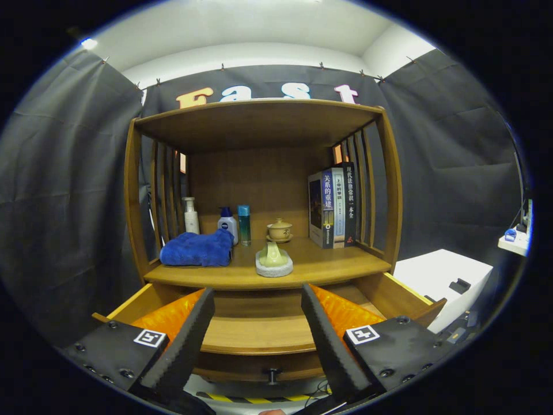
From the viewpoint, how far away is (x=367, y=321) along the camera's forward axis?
79 millimetres

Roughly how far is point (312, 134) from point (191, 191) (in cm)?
51.4

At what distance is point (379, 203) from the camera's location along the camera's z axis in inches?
38.58

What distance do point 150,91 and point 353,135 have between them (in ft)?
5.354

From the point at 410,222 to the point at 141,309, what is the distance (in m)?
1.426

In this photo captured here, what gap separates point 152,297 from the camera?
0.955ft

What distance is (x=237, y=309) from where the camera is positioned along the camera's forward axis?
0.394 meters

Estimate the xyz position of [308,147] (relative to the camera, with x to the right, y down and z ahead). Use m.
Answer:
(0.130, -0.270, 0.694)

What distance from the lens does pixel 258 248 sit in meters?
0.578

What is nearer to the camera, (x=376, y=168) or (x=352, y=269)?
(x=352, y=269)

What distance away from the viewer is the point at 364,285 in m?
0.422

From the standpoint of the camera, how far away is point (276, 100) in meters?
0.317

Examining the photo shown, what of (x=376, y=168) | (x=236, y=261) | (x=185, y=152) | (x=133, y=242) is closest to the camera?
(x=133, y=242)

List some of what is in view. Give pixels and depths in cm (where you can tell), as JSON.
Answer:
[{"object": "white pump bottle", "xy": [191, 216], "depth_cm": 59.6}, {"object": "white box", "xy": [440, 276]}, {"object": "folded blue towel", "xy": [197, 249], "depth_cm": 40.8}, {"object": "lidded tea cup", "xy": [280, 230], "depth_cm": 62.3}, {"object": "white-and-blue bottle", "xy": [228, 223], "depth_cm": 62.1}, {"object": "countertop", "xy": [334, 262], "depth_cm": 41.7}]

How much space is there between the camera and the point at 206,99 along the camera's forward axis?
3.330 ft

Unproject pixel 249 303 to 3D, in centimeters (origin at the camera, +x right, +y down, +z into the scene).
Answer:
(-6.5, 29.3, 42.8)

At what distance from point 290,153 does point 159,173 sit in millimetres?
480

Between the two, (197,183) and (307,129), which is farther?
(197,183)
